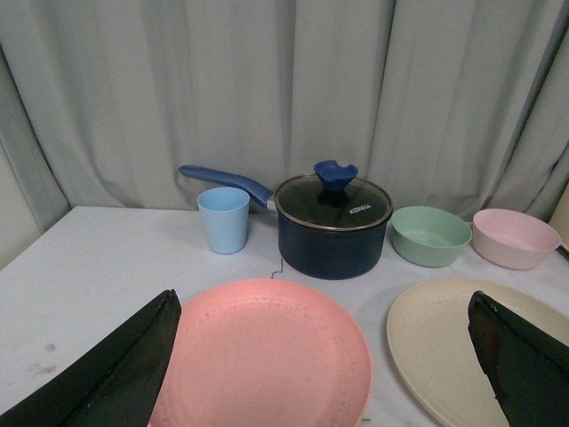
To bring the tool in line with the pink plate at (267, 356), nudge it left.
Seen from the wrist camera, the pink plate at (267, 356) sits off the gripper axis vertically, at 25.6 cm down.
Along the tool axis, the pink plate at (267, 356) sits beyond the tool tip by 18.4 cm.
